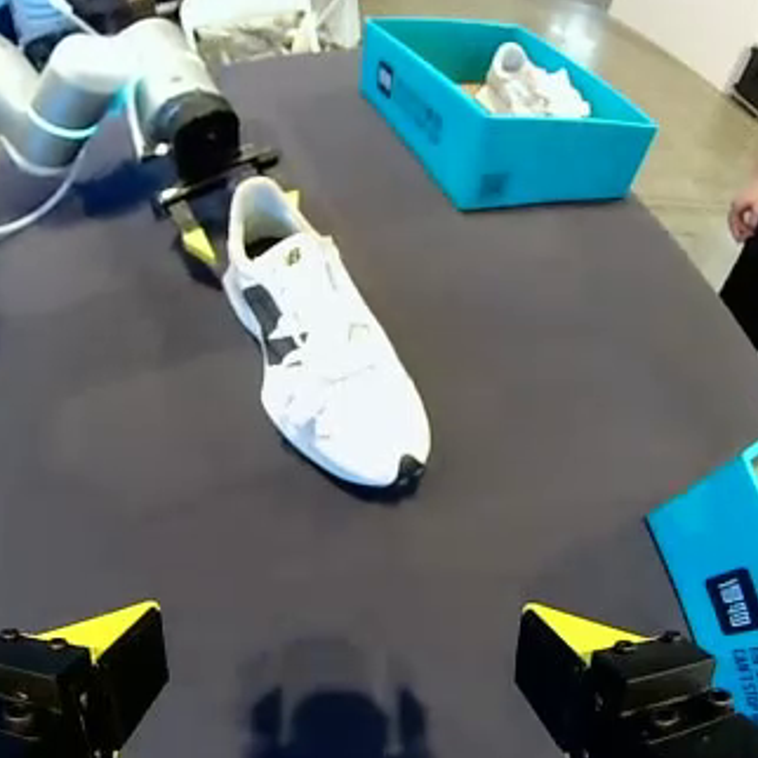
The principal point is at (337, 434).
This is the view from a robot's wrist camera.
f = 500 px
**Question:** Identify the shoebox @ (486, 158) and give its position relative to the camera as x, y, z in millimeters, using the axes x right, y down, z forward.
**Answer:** (161, -311, 484)

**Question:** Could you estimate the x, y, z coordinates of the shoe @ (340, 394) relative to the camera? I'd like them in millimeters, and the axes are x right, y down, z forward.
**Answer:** (-3, -28, 360)

